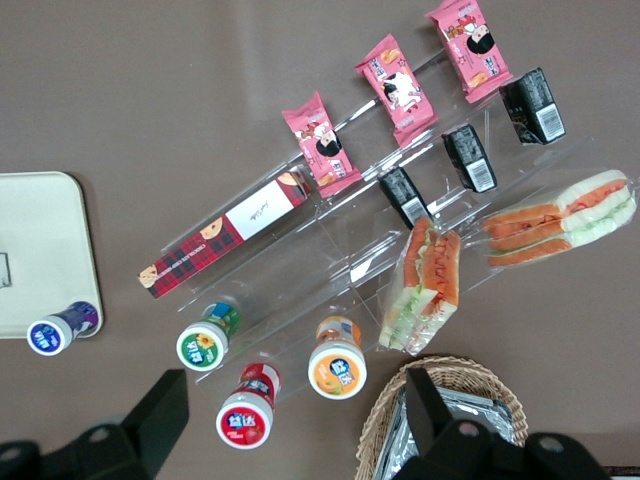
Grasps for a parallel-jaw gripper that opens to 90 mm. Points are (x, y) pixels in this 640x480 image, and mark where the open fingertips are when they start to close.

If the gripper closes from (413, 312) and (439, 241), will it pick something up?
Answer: No

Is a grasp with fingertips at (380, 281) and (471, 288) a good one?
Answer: Yes

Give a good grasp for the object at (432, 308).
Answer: [[384, 283], [468, 282]]

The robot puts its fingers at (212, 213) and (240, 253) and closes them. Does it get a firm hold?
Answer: Yes

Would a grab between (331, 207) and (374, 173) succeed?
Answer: No

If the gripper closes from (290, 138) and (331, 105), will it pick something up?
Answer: Yes

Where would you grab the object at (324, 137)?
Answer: [[280, 121], [347, 138]]

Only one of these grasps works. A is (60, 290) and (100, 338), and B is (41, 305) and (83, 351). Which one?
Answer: B

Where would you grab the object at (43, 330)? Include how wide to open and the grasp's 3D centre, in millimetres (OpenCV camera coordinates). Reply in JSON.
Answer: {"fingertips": [[44, 309], [75, 350]], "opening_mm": 74, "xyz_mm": [-393, 133, 567]}

